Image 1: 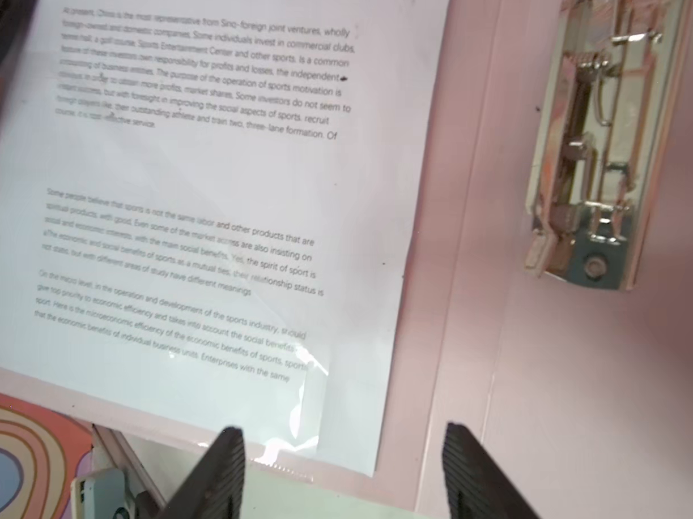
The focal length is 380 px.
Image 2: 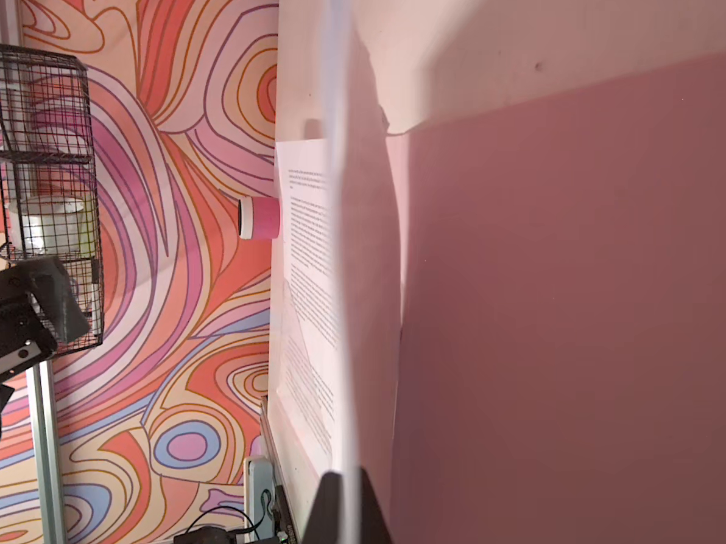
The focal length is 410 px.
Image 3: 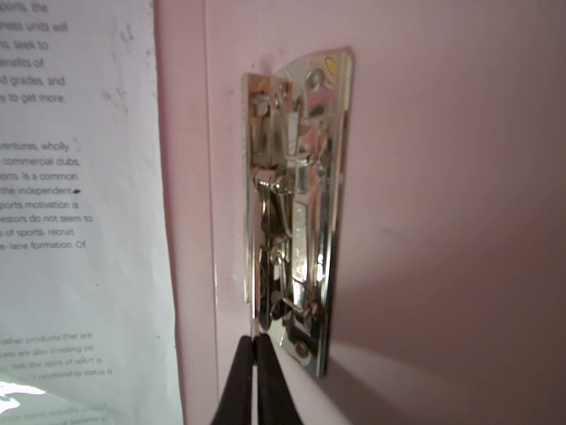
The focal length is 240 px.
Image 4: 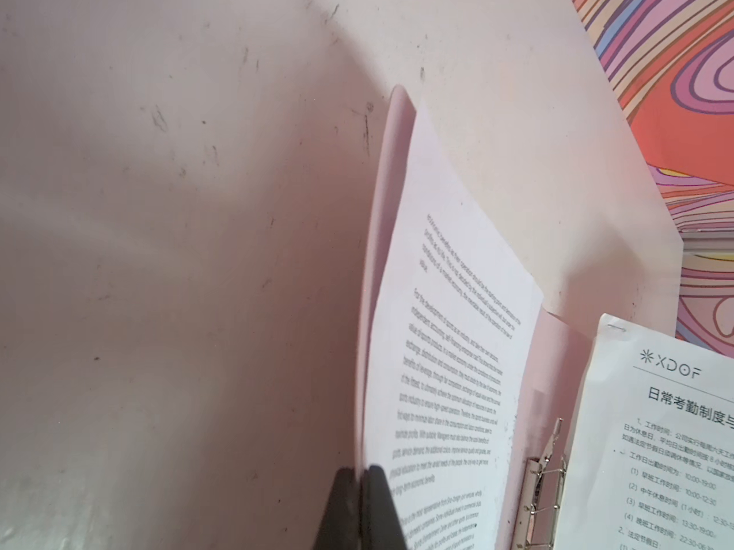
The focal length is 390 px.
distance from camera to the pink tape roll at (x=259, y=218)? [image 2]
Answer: Around 60.5 cm.
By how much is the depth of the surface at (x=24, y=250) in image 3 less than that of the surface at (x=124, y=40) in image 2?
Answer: 49.7 cm.
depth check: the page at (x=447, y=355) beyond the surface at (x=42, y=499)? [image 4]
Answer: Yes.
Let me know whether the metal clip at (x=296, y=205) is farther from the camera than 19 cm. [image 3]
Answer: No.
